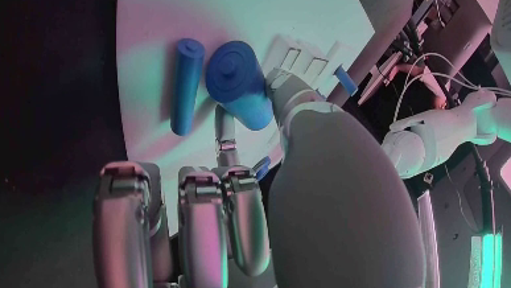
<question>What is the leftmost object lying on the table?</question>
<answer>It is a slim blue cylinder.</answer>
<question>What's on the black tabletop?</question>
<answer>The tabletop is pale, not black; it holds blue cylinders.</answer>
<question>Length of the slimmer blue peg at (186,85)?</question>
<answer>approximately 2.0 in</answer>
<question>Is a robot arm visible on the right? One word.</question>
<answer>Yes</answer>
